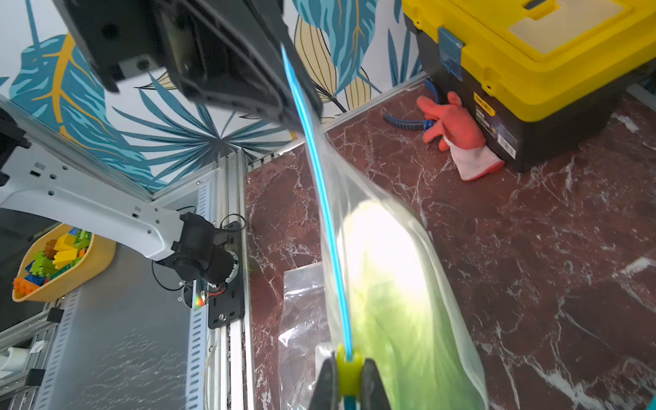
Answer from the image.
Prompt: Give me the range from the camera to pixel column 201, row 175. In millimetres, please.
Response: Roughly 782 millimetres.

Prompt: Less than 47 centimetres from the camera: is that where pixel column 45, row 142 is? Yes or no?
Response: no

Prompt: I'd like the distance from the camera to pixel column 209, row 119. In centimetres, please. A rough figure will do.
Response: Close to 70 centimetres.

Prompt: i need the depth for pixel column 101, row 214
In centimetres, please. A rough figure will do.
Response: Estimated at 38 centimetres.

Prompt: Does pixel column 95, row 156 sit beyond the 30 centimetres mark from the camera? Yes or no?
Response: yes

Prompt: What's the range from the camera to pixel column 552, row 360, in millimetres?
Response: I'd say 316 millimetres.

